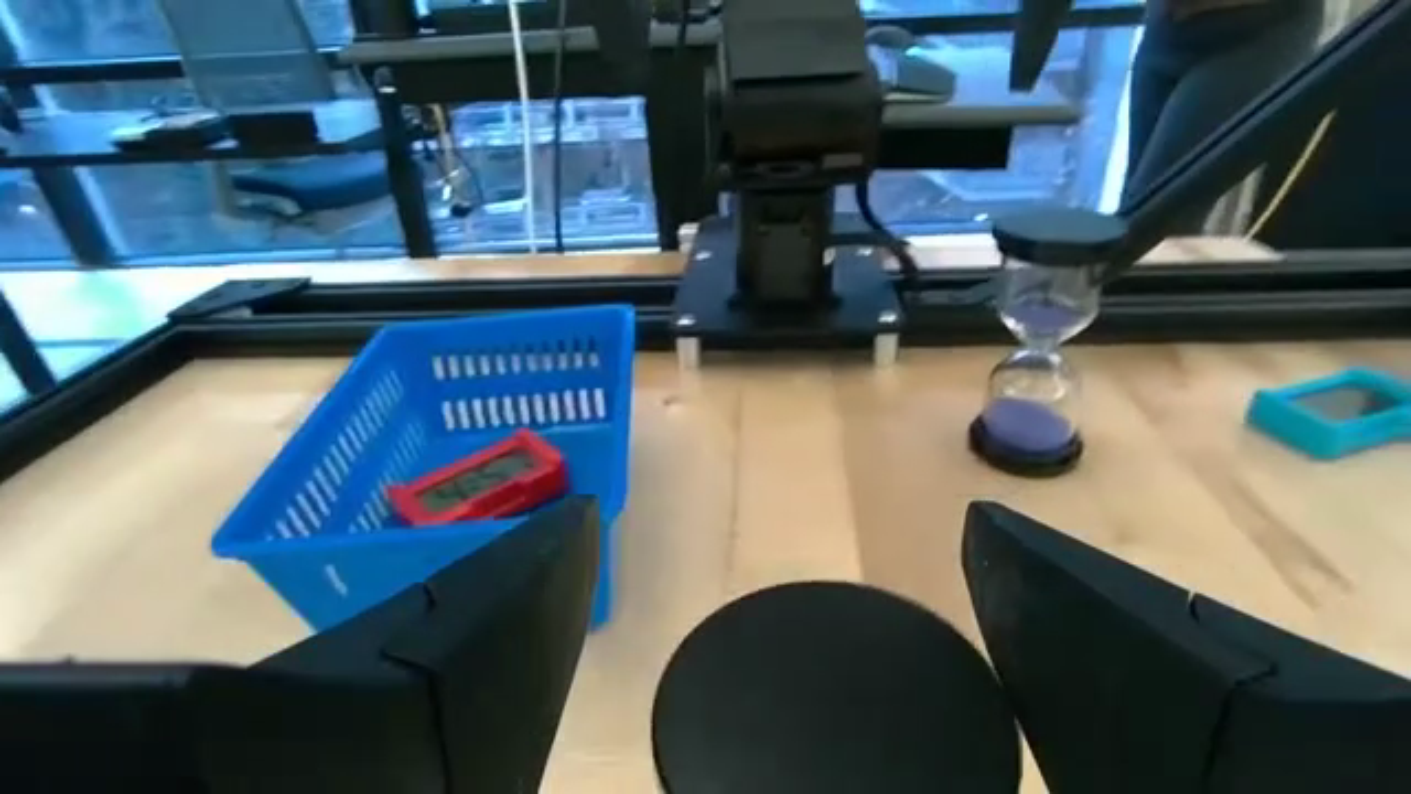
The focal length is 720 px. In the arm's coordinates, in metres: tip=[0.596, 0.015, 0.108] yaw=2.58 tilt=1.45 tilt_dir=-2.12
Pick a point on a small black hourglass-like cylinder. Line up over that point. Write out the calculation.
Small black hourglass-like cylinder: at (821, 676)
Going straight down, the gripper lands at: (777, 572)
Error right in the image ≈ 0.004 m
Error up in the image ≈ -0.020 m
Image right, in the arm's axes = (cos(yaw), sin(yaw)) = (cos(2.58), sin(2.58)) = (-0.846, 0.533)
Image up, in the arm's axes = (-sin(yaw), cos(yaw)) = (-0.533, -0.846)
Move = error right × image right + error up × image up = 0.004 × (-0.846, 0.533) + (-0.020) × (-0.533, -0.846) = (0.007, 0.019) m
Goal = tip + move = (0.596, 0.015) + (0.007, 0.019) = (0.603, 0.034) m
Length of the move = √(0.007² + 0.019²) = 0.02025 m
Already lined up (within 0.02 m)? 0.02025 ≥ 0.02, so no
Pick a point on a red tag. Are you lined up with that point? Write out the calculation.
Red tag: at (477, 479)
Going straight down, the gripper lands at: (777, 572)
Error right in the image ≈ -0.108 m
Error up in the image ≈ 0.151 m
Image right, in the arm's axes = (cos(yaw), sin(yaw)) = (cos(2.58), sin(2.58)) = (-0.846, 0.533)
Image up, in the arm's axes = (-sin(yaw), cos(yaw)) = (-0.533, -0.846)
Move = error right × image right + error up × image up = -0.108 × (-0.846, 0.533) + 0.151 × (-0.533, -0.846) = (0.011, -0.185) m
Goal = tip + move = (0.596, 0.015) + (0.011, -0.185) = (0.607, -0.170) m
Length of the move = √(0.011² + (-0.185)²) = 0.185 m
Lined up (within 0.02 m)? 0.185 ≥ 0.02, so no
